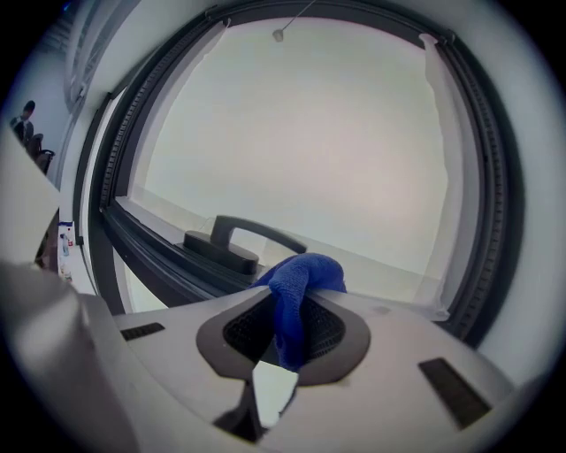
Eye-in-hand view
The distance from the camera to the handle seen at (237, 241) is 19.6 centimeters.
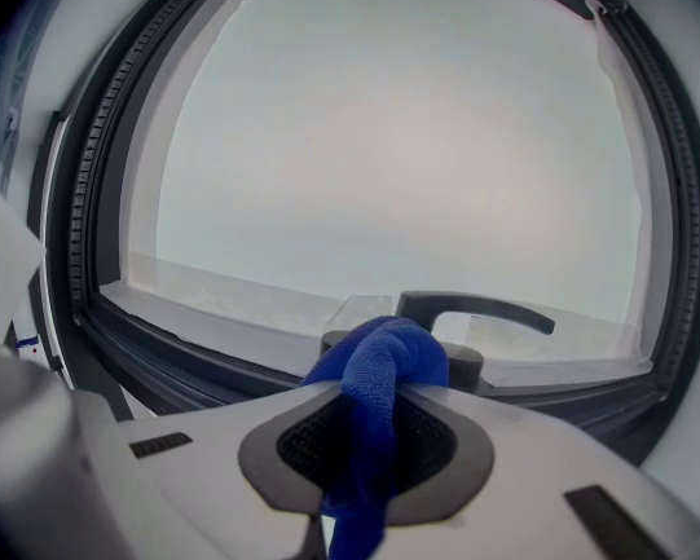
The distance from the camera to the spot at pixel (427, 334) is 8.7 centimeters.
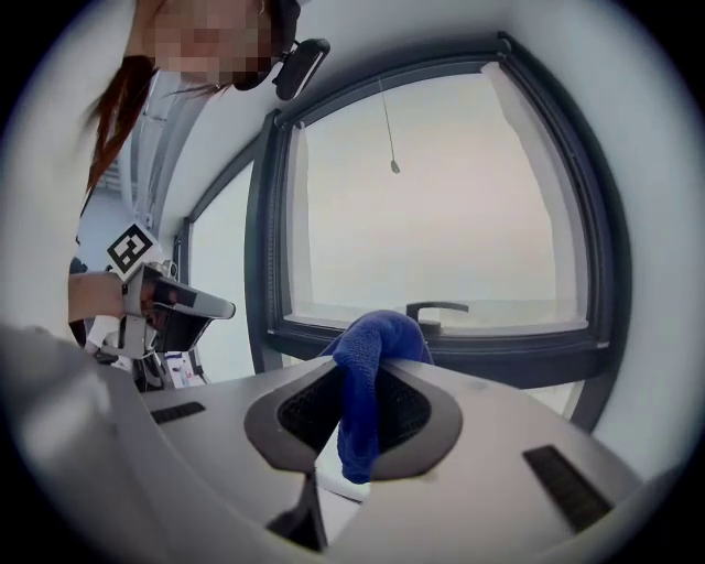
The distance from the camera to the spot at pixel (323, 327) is 41.7 centimeters.
